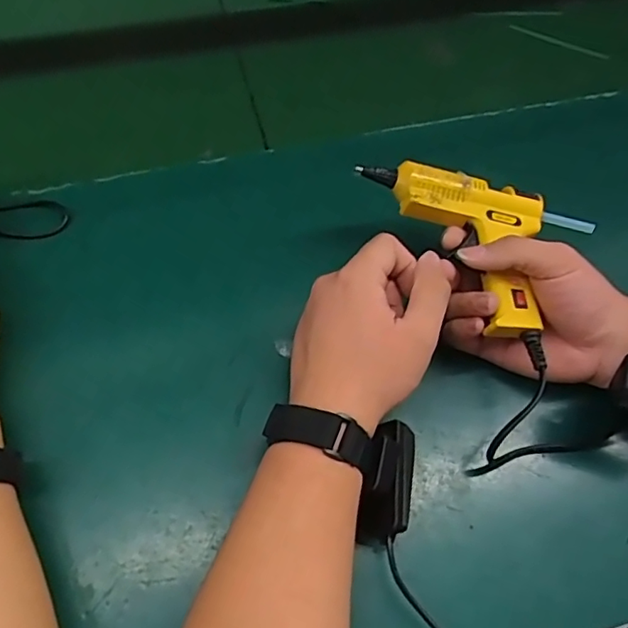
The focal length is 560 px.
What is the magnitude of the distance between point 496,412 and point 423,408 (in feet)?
0.18

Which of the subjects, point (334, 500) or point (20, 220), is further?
point (20, 220)

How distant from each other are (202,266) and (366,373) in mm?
206

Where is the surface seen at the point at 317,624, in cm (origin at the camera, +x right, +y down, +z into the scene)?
(0.2, 15.8, 28.7)

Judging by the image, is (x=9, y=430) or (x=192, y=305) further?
(x=192, y=305)

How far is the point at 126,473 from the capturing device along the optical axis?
0.39 metres

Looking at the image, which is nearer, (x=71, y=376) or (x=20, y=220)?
(x=71, y=376)

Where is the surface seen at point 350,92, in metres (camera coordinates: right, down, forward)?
(0.049, -0.294, 0.748)

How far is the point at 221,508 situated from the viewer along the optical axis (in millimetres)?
381

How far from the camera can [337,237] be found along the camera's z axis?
49.8 cm

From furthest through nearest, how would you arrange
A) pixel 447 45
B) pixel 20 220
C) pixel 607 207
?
1. pixel 447 45
2. pixel 607 207
3. pixel 20 220

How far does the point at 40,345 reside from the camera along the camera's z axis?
0.43 m

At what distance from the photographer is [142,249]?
48.4 cm

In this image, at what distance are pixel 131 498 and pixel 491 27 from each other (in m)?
0.63

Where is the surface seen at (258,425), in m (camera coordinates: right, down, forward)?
(-0.039, 0.080, 0.404)

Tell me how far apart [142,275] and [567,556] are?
1.267ft

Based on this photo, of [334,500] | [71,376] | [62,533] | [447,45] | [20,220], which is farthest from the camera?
[447,45]

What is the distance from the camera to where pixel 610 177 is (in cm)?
53.5

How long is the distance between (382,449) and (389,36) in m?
0.53

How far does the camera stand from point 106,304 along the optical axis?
459 millimetres

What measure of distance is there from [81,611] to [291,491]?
154mm

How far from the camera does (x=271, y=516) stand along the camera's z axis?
1.008 feet

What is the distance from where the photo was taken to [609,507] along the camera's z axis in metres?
0.40
